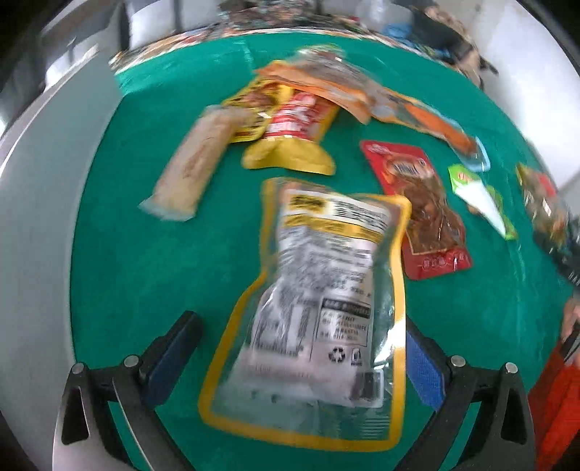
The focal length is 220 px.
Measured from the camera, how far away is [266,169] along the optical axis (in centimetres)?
15.5

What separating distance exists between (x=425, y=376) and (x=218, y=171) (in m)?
0.175

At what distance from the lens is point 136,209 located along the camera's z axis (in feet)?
0.454

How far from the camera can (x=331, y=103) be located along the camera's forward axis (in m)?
0.162

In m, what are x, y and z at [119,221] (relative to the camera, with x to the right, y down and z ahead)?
(-0.133, -0.021, 0.134)

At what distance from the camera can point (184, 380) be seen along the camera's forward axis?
0.335 feet

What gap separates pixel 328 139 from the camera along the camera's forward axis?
0.172 metres

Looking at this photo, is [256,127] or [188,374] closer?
[188,374]

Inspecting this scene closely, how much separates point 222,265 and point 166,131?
0.153 m

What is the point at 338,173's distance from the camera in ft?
0.521

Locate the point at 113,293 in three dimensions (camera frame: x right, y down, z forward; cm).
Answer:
(-12.3, 3.1, 11.5)

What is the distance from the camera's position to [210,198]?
5.69 inches

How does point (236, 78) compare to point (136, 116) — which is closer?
point (136, 116)

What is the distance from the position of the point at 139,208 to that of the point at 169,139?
75 mm

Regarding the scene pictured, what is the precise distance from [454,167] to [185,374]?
28.2 centimetres

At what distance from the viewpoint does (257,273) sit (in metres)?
0.129

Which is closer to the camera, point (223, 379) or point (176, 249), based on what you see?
point (223, 379)
